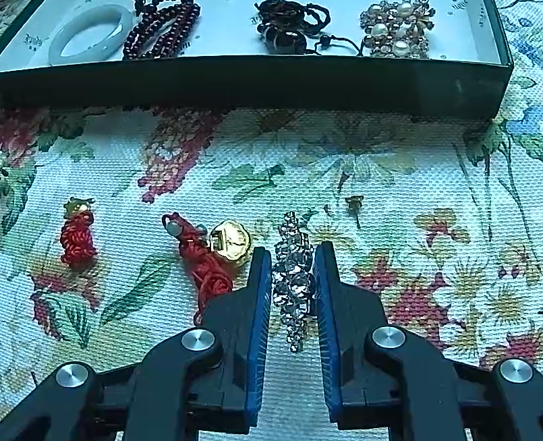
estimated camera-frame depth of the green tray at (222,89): 193 millimeters
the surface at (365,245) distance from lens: 159 millimeters
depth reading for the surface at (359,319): 85 millimeters
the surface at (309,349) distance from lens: 145 millimeters
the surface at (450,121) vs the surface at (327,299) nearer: The surface at (327,299)
